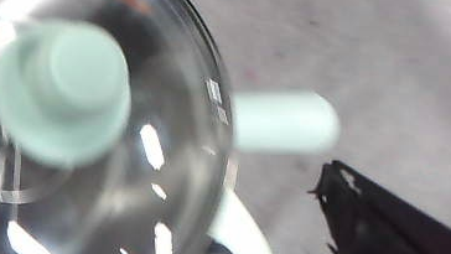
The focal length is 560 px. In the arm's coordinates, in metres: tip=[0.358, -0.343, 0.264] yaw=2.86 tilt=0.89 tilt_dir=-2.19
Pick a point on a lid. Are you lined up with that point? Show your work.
Lid: pixel (19, 42)
Going straight down, the gripper lands at: (49, 243)
Offset right in the image ≈ -0.026 m
Offset up in the image ≈ 0.056 m
Image right, in the arm's axes = (cos(yaw), sin(yaw)) = (cos(2.86), sin(2.86)) = (-0.961, 0.278)
Image up, in the arm's axes = (-sin(yaw), cos(yaw)) = (-0.278, -0.961)
Move = offset right × image right + offset up × image up = -0.026 × (-0.961, 0.278) + 0.056 × (-0.278, -0.961) = (0.009, -0.061) m
Goal = tip + move = (0.358, -0.343) + (0.009, -0.061) = (0.367, -0.404) m
Distance to move = √(0.009² + (-0.061)²) = 0.062 m
Lined up (within 0.02 m)? 0.062 ≥ 0.02, so no
